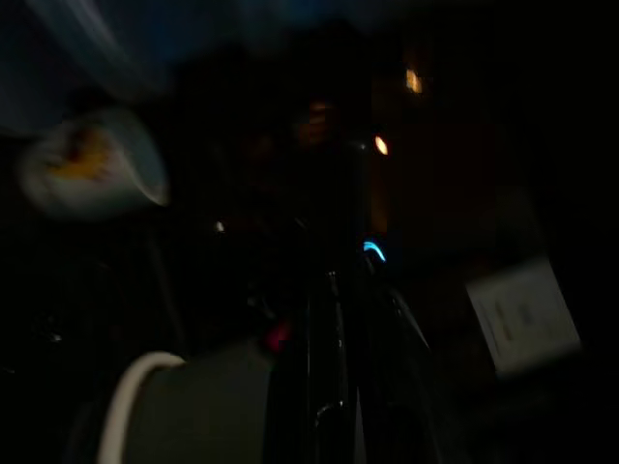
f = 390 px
Q: I'd like the distance from the camera to the point at (398, 320). In meters, please. Number only.
A: 0.080
Q: What distance is there between the point at (478, 338) and the point at (138, 155), in meters? Number only.
A: 0.356
Q: What's the z-distance of the point at (88, 140) from the camera, in meters? Number only.
A: 0.291
Q: Find the depth of the point at (478, 338). In meters, please. Number only.
A: 0.376
Q: is the point at (129, 427) nearer to camera compared to the point at (149, 193)
(yes/no)
A: yes
